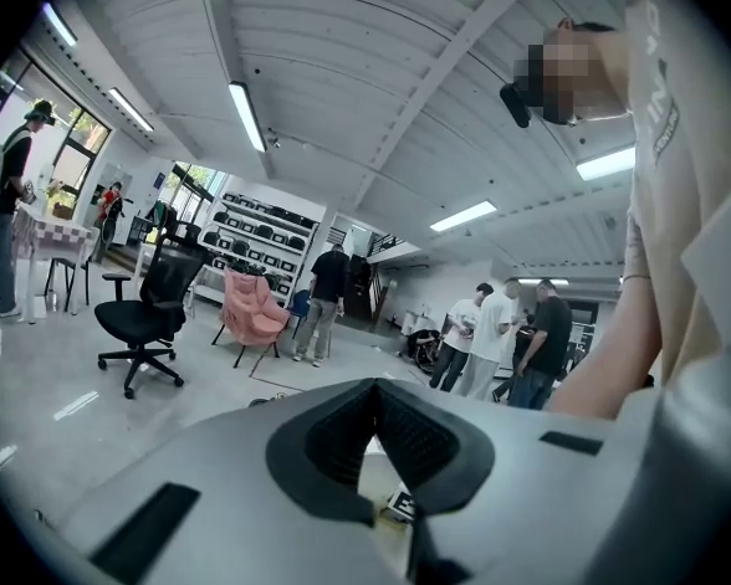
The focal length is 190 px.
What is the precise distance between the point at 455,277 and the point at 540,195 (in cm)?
300.4

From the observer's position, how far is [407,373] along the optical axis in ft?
10.34

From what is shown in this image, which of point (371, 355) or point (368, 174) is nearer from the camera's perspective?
point (368, 174)

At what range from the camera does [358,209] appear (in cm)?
382.1

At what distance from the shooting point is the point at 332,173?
287.5 cm

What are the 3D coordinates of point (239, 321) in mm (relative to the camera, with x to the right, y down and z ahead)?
(-1248, 285, 1667)

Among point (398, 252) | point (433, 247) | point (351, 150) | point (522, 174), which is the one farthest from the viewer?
point (398, 252)

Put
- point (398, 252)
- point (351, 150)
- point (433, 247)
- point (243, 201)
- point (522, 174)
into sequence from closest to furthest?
point (522, 174)
point (351, 150)
point (243, 201)
point (433, 247)
point (398, 252)

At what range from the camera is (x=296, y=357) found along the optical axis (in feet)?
7.62

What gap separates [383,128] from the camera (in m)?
1.68

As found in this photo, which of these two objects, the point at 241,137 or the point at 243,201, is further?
the point at 243,201

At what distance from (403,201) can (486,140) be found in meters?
1.82

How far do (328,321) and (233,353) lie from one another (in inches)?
48.44

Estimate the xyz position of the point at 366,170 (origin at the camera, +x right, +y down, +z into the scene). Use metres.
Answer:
(-0.004, -1.684, 2.318)

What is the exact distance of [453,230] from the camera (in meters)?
3.48

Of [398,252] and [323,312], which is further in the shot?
[398,252]

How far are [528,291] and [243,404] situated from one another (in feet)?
20.22

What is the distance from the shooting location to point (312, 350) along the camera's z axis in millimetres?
2832

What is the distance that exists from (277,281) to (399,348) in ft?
10.01

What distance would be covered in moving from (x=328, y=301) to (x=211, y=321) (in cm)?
180.8

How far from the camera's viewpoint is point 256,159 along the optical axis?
2853 mm

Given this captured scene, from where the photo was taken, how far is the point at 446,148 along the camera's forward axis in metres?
1.66

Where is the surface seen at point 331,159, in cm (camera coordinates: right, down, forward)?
(-54.0, -202.9, 249.1)
